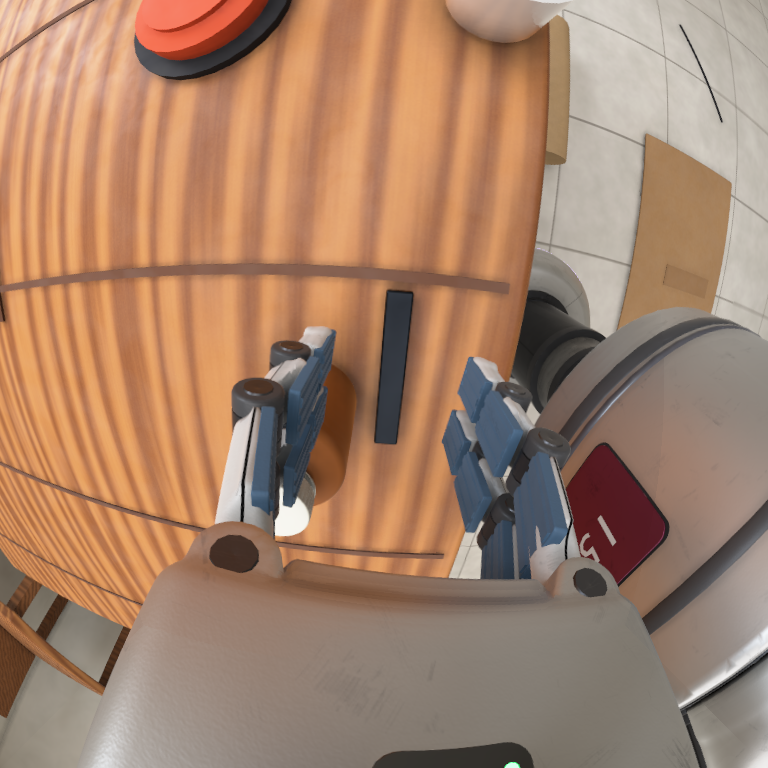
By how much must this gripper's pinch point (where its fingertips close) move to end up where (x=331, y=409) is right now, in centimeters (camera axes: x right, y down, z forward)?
(-3.7, 0.5, 7.2)

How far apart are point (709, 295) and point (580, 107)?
35.35 inches

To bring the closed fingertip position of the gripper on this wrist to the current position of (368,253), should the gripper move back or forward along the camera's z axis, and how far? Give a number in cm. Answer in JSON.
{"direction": "forward", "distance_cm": 9.2}

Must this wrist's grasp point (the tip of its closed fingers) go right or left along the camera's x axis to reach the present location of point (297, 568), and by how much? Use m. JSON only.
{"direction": "left", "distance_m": 0.018}

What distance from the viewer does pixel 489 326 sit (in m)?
0.263

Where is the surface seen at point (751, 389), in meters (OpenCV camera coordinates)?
(0.219, 0.003, 0.131)

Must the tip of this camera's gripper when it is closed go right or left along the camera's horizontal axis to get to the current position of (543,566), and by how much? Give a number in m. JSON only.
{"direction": "right", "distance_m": 0.030}

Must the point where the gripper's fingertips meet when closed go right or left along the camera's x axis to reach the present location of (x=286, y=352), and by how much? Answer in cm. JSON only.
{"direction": "left", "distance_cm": 3.7}

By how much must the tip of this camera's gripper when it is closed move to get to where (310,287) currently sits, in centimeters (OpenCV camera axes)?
(-5.8, -8.2, 10.3)

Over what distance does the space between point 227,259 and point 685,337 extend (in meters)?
0.353

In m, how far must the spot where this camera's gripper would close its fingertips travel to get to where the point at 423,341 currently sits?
0.130

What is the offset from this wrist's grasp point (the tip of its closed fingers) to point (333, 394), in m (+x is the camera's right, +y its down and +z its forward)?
(-0.038, -0.004, 0.088)

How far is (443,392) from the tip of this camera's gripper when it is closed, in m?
0.146

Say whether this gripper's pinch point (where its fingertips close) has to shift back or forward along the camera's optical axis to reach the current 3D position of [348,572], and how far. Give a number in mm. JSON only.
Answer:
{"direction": "back", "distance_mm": 96}

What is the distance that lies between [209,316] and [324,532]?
0.251 metres

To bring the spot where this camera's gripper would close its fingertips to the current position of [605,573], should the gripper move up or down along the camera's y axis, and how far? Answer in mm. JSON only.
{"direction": "down", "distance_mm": 26}

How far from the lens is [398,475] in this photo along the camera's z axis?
12.78 inches

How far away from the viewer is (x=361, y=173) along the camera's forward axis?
0.708 ft

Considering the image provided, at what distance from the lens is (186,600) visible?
0.116 ft

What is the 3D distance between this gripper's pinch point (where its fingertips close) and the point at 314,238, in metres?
0.153
